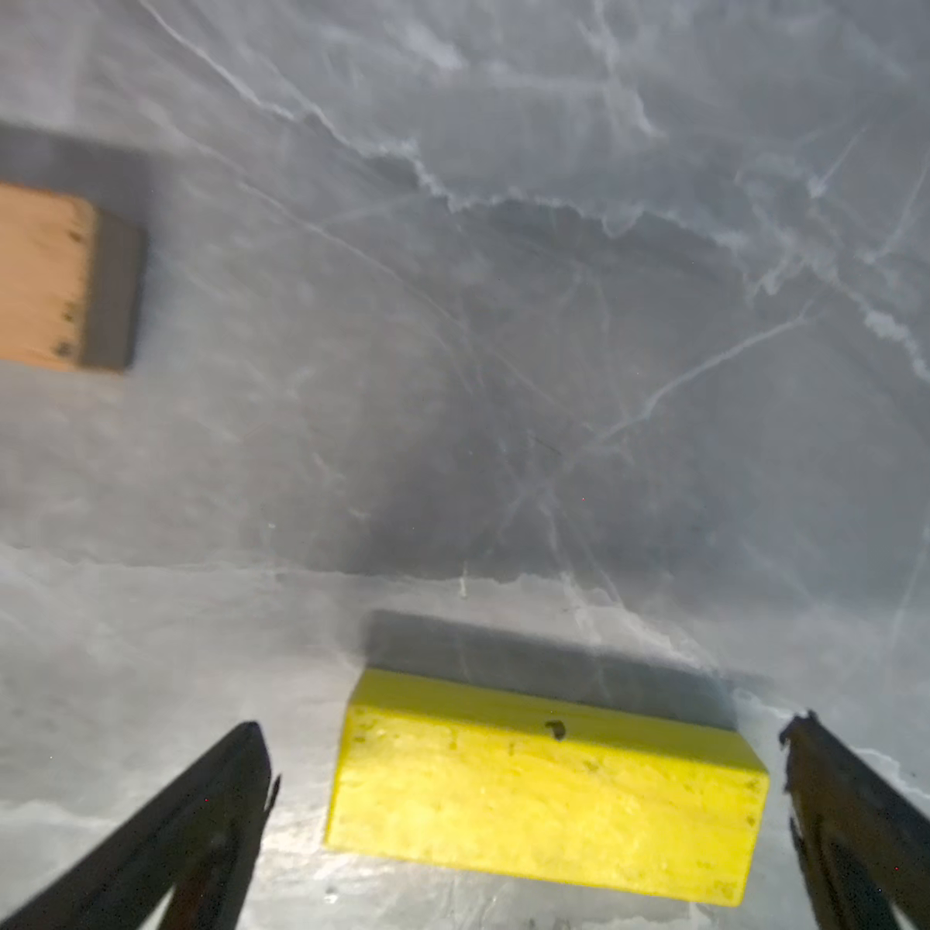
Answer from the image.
Which way is the yellow block located at 480,780 from the gripper, left or right?
=> The side of the gripper that the yellow block located at 480,780 is on is the left.
If I'm looking through this camera, how far away is the yellow block located at 480,780? Use mm.
=> Seen from the camera, the yellow block located at 480,780 lies at a depth of 106 millimeters.
End effector frame, image vertical: up or down toward the yellow block located at 480,780?
=> Judging by the wrist camera, the tool tip reaches alignment with the yellow block located at 480,780 by moving down.
